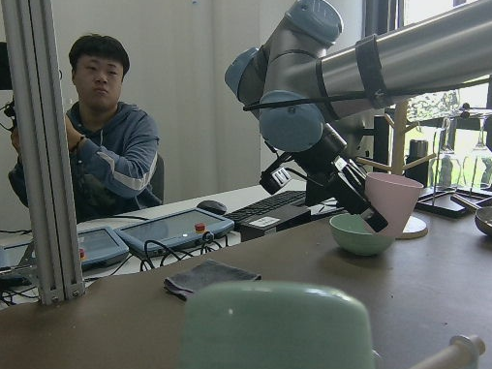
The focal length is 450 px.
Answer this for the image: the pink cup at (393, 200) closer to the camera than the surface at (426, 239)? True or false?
True.
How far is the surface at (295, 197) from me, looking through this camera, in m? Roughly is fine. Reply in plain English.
It's roughly 1.58 m from the lens.
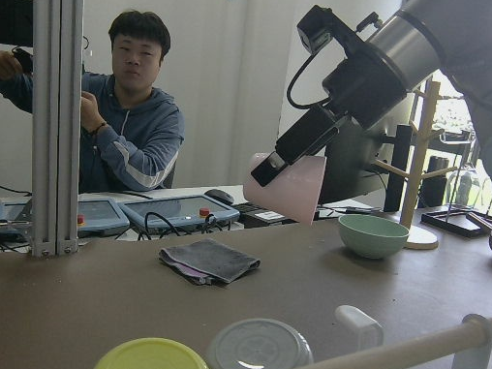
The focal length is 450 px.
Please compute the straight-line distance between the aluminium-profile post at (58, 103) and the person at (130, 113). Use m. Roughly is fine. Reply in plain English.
My estimate is 0.82 m.
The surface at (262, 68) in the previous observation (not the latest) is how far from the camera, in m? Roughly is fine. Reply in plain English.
Its depth is about 0.68 m.
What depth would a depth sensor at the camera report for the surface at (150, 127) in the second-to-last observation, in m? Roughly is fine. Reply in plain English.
Depth: 1.56 m.
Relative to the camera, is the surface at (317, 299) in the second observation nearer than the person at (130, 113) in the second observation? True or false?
True.
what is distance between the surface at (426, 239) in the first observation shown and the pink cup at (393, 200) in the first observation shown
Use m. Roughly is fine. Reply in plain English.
roughly 0.40 m
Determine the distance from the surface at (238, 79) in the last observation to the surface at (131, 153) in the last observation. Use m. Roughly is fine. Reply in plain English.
1.59 m
